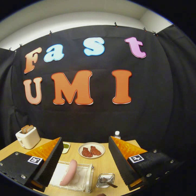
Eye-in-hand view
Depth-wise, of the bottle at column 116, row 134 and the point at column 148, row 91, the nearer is the bottle at column 116, row 134.
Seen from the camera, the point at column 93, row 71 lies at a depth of 0.658 meters.
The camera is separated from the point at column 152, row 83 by 0.648 meters.
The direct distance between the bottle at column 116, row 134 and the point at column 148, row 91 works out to 0.463 meters.
